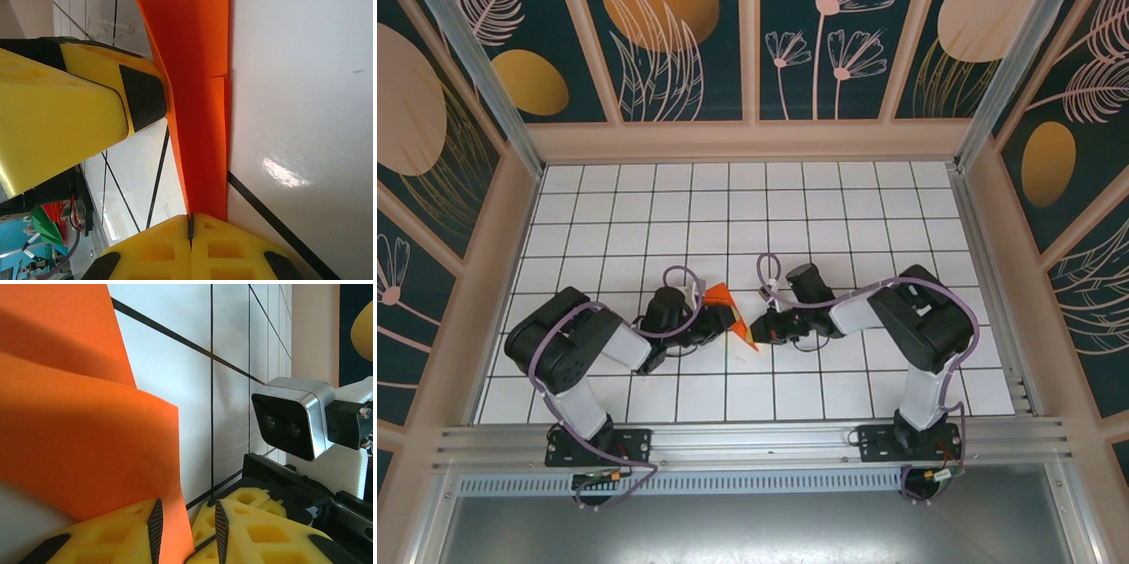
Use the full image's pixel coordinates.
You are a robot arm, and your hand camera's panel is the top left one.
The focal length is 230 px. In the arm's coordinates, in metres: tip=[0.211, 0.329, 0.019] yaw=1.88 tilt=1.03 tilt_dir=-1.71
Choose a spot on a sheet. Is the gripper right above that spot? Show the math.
Sheet: pixel (199, 116)
Going straight down, the gripper lands at: (209, 221)
Error right in the image ≈ 0.004 m
Error up in the image ≈ 0.044 m
Image right, in the arm's axes = (cos(yaw), sin(yaw)) = (cos(1.88), sin(1.88)) = (-0.304, 0.953)
Image up, in the arm's axes = (-sin(yaw), cos(yaw)) = (-0.953, -0.304)
Move = error right · image right + error up · image up = 0.004 · (-0.304, 0.953) + 0.044 · (-0.953, -0.304) = (-0.043, -0.010) m
New position = tip + move = (0.211, 0.329) + (-0.043, -0.010) = (0.168, 0.319) m
Distance to move = √((-0.043)² + (-0.010)²) = 0.044 m
Lined up (within 0.02 m)? 0.044 ≥ 0.02, so no
